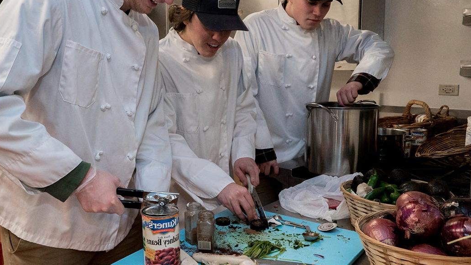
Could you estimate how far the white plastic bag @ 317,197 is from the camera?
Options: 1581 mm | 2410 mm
1581 mm
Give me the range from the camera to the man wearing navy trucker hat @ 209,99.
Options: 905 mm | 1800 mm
1800 mm
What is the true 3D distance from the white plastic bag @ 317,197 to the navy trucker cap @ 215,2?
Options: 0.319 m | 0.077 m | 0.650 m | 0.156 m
0.650 m
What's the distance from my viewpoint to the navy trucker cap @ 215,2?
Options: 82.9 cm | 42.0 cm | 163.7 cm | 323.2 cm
163.7 cm
